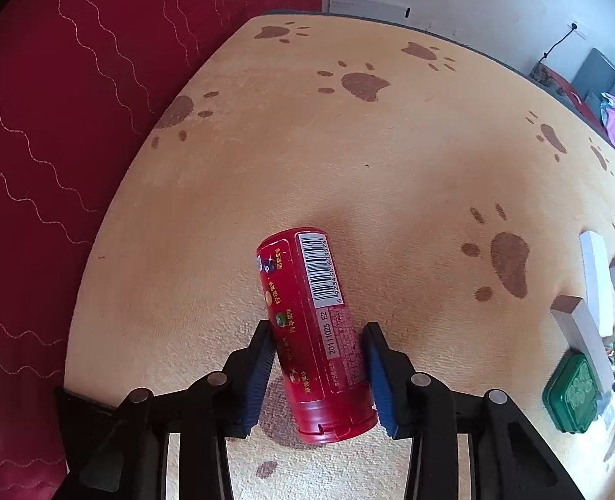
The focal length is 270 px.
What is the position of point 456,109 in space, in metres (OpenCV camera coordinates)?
(0.126, -0.122, 0.182)

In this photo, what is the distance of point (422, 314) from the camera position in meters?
0.128

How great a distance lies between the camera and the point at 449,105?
7.21 inches

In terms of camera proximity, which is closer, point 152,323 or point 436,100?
point 152,323

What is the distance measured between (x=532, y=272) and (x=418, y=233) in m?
0.092

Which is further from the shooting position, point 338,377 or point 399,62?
point 399,62

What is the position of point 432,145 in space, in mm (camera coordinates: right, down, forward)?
(88, -75, 166)

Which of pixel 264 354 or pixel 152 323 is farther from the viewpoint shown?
pixel 152 323

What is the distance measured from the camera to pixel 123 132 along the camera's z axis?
0.153 m

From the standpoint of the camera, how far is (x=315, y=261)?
0.110 metres

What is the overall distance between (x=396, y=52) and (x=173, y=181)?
0.803ft

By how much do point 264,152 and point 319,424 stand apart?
15.4 cm

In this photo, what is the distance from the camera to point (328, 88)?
0.186 metres

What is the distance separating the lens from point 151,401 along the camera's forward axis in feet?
0.210

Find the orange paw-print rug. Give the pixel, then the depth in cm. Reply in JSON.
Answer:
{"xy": [360, 172], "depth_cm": 15.7}

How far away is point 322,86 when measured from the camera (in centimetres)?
18.8

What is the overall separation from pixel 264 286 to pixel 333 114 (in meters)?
0.134

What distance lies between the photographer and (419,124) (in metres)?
0.173
